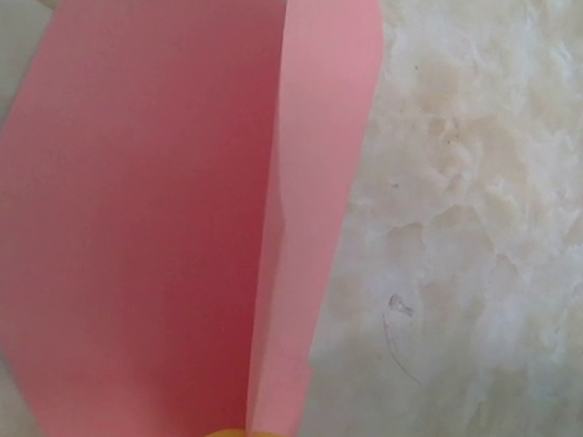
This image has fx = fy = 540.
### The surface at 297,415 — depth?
0.170 meters

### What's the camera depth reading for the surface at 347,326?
0.183 meters

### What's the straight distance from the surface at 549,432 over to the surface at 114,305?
0.240 meters

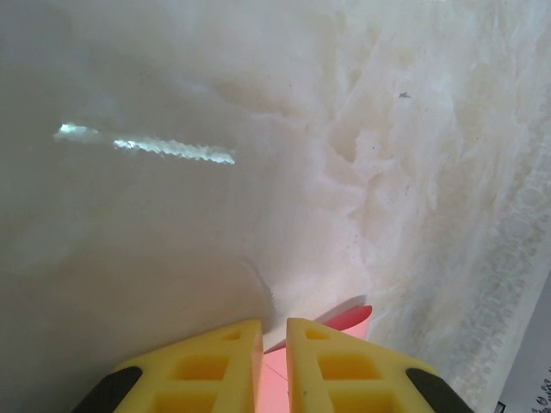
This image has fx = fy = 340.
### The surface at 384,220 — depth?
0.122 meters

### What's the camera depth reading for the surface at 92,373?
0.065 meters

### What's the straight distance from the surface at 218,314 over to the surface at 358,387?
0.037 meters

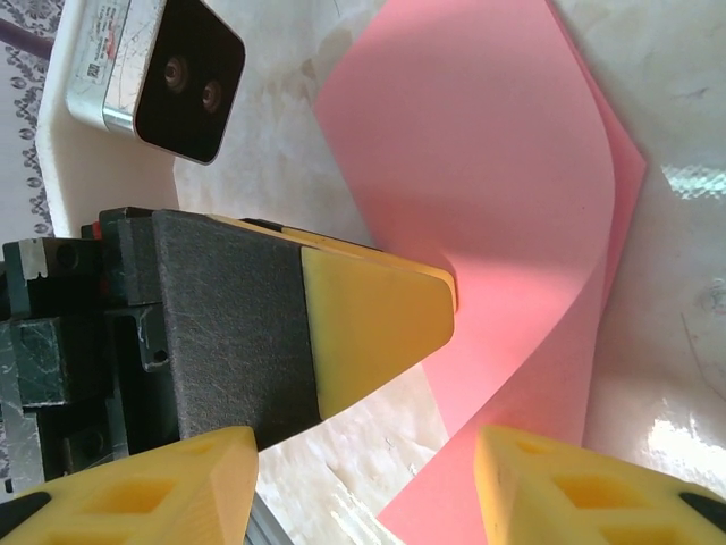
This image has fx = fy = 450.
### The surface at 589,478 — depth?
0.070 meters

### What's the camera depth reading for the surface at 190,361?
0.084 meters

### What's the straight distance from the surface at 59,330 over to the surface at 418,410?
0.119 meters

